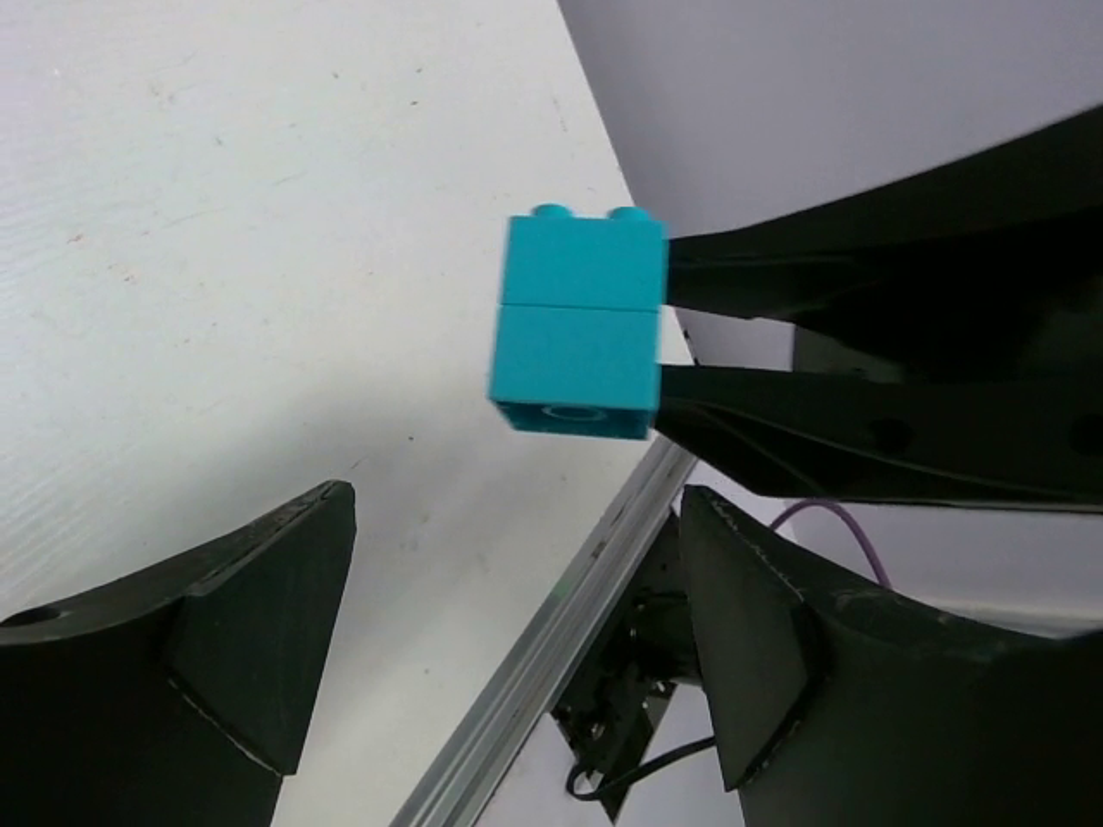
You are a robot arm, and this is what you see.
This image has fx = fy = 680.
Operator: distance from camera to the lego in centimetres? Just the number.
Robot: 13.3
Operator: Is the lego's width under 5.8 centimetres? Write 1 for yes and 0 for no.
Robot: 1
